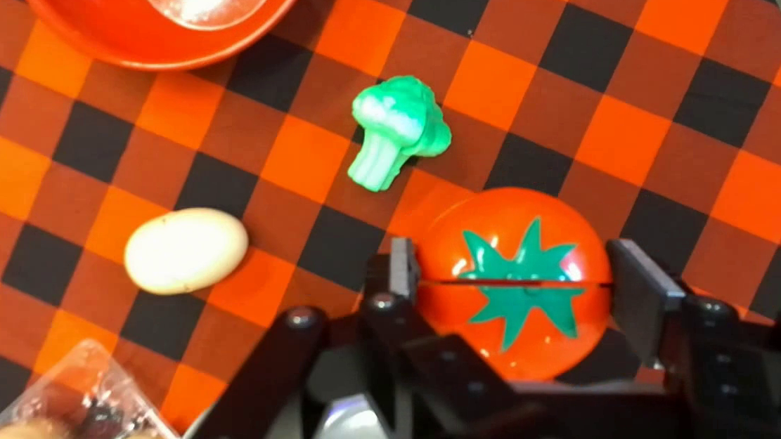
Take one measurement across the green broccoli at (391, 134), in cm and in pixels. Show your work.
Actual size ~ 4.1 cm
Opposite edges: (363, 90), (407, 159)
Size in the image = sqrt((407 - 363)**2 + (159 - 90)**2) = 82 px
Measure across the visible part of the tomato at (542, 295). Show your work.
Actual size ~ 6.0 cm
Opposite edges: (435, 220), (600, 337)
Size in the image = sqrt((600 - 435)**2 + (337 - 220)**2) = 202 px
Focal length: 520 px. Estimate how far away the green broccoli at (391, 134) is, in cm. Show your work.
Depth = focal length * actual size / size in the image = 520 * 4.1 / 82 = 26.0 cm
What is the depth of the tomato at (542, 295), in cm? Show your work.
Depth = focal length * actual size / size in the image = 520 * 6.0 / 202 = 15.4 cm
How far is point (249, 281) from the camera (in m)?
0.31
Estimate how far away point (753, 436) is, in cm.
7.6
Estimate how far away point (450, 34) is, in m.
0.30
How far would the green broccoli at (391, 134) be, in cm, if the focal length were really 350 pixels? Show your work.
Depth = focal length * actual size / size in the image = 350 * 4.1 / 82 = 17.5 cm
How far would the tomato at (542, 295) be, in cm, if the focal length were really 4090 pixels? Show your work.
Depth = focal length * actual size / size in the image = 4090 * 6.0 / 202 = 121.5 cm
